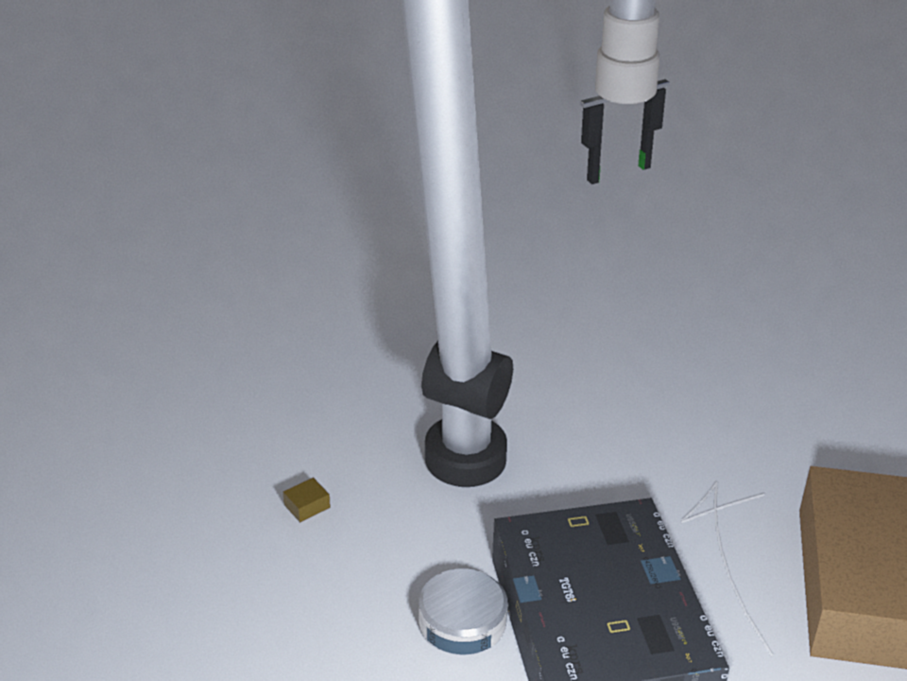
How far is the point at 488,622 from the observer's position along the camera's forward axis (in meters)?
1.21

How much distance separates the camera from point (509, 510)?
4.518ft

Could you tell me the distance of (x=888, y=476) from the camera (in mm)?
1330

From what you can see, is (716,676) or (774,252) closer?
(716,676)

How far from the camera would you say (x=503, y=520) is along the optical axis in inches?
50.29

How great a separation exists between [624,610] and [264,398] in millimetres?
537

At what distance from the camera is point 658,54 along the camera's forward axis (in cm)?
156.0

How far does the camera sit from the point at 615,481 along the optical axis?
1414 mm

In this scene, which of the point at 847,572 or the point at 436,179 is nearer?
the point at 436,179

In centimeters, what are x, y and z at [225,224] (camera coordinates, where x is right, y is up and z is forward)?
(-32.3, 16.4, 182.5)

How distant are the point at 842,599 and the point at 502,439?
1.312 ft

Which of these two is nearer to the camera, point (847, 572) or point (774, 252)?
point (847, 572)

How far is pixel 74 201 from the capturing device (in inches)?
73.57

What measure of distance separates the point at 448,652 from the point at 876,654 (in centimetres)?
40.1

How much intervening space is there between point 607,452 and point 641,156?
17.03 inches

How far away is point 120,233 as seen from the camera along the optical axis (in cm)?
180.4

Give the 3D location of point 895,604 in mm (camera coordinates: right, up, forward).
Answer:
(408, -244, 1191)
